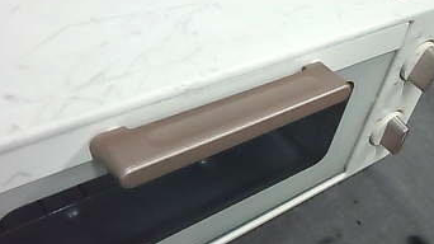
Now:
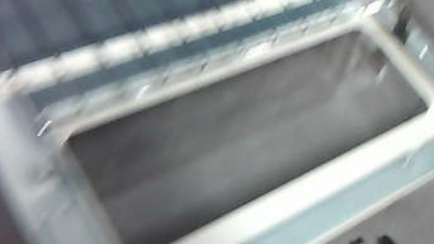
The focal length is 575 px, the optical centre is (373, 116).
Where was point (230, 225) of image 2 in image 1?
out of view
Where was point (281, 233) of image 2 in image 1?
out of view
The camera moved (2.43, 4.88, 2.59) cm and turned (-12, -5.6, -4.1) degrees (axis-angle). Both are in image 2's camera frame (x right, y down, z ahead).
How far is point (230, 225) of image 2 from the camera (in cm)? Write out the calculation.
Match in image 1: out of view, so can't triangulate
Depth ~ 32.7 cm
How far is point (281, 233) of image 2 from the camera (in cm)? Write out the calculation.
Match in image 1: out of view, so can't triangulate
Depth ~ 33.0 cm
